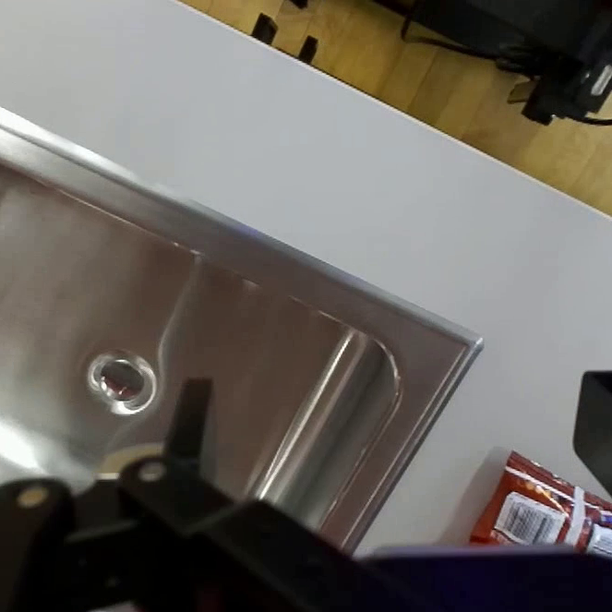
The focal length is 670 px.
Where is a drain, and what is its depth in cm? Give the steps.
Location: (121, 379)
Edge pixels: (97, 356), (147, 403)
Span in pixels = sqrt((147 - 97)^2 + (403 - 356)^2) = 69 px
Physical span: about 6.6 cm
Depth = focal length * physical span / span in pixels = 670 * 6.6 / 69 = 64.1 cm
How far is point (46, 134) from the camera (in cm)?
46.3
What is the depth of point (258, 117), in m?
0.449
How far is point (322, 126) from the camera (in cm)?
44.8
